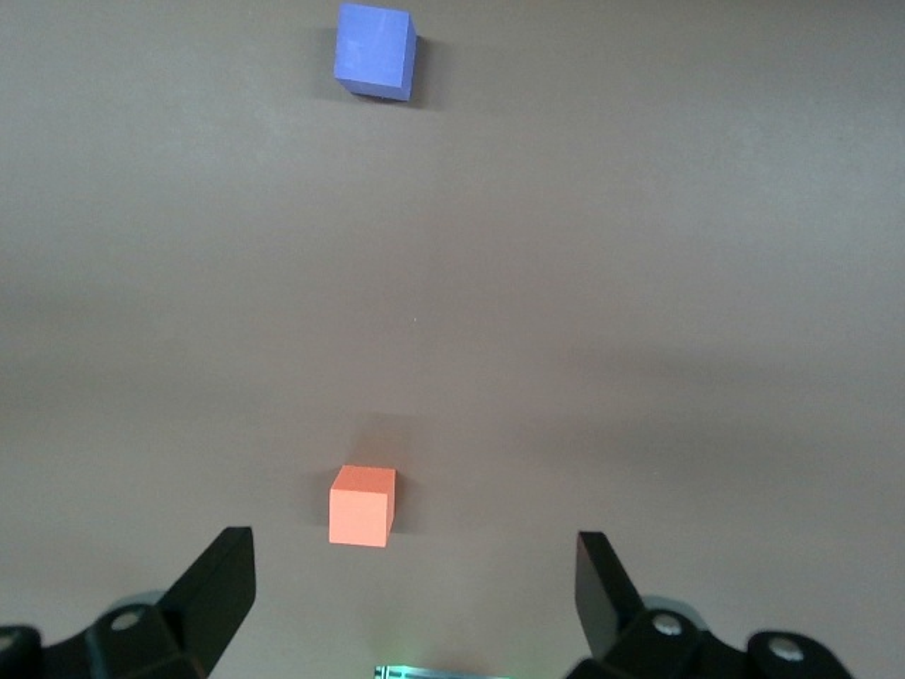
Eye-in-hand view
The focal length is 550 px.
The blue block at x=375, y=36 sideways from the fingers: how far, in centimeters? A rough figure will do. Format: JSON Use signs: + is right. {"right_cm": -5}
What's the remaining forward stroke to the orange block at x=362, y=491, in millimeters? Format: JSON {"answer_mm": 394}
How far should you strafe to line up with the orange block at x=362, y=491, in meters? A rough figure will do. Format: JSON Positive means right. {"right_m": -0.08}
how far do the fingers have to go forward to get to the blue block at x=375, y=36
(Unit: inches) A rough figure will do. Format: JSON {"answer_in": 13}
